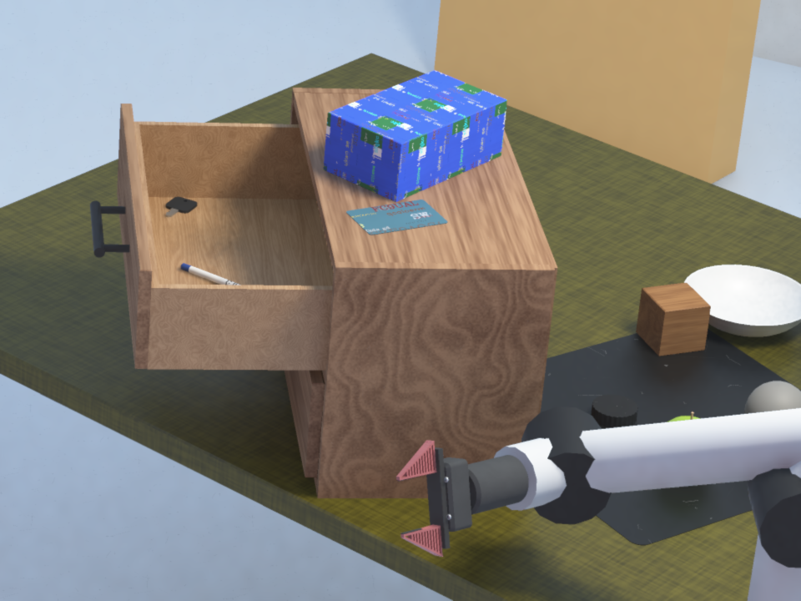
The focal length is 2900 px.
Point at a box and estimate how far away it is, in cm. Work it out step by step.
Location: (414, 135)
Edges: (327, 171), (506, 99)
Apparent size = √((506 − 327)² + (171 − 99)²) = 193 px
Physical size ≈ 19.9 cm
Distance = focal length × physical size / apparent size = 2900 × 19.9 / 193 = 299.0 cm
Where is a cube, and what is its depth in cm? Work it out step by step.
Location: (672, 319)
Edges: (636, 323), (709, 314)
Apparent size = √((709 − 636)² + (323 − 314)²) = 74 px
Physical size ≈ 8.3 cm
Distance = focal length × physical size / apparent size = 2900 × 8.3 / 74 = 325.3 cm
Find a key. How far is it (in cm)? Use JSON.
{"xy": [179, 206], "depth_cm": 306.6}
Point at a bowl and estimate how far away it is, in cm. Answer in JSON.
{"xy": [748, 299], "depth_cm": 327.2}
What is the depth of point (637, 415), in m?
3.03
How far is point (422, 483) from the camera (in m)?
2.84
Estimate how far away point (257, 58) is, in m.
5.42
